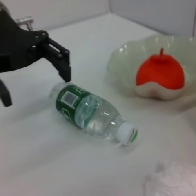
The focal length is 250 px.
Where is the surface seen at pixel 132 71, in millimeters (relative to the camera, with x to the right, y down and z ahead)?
(76, -59, 551)

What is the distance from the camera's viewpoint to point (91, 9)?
903mm

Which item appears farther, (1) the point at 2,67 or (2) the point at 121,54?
(2) the point at 121,54

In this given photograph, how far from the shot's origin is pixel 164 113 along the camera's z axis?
441mm

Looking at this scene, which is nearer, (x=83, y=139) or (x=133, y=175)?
(x=133, y=175)

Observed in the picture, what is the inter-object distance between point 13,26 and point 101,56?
35.7 centimetres

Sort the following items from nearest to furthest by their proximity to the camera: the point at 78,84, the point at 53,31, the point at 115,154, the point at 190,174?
the point at 190,174, the point at 115,154, the point at 78,84, the point at 53,31

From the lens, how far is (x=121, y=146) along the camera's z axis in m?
0.390

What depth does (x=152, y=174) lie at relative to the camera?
342mm

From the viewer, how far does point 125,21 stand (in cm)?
84.6

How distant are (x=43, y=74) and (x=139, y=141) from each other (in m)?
0.323

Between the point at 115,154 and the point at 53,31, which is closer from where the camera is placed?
the point at 115,154

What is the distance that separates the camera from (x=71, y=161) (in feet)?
1.234

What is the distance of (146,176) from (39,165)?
0.160 meters

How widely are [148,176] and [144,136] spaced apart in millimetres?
76

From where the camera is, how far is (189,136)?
1.281 feet

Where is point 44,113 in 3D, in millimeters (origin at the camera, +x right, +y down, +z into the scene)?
(-104, 30, 482)

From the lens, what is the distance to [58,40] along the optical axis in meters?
0.776

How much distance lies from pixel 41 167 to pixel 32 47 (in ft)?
0.595

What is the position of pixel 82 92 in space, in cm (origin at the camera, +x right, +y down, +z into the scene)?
(-2.7, -1.0, 41.8)

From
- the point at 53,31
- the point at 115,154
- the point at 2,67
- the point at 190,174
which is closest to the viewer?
the point at 2,67

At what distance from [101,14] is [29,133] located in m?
0.632

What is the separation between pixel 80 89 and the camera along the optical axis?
426 mm
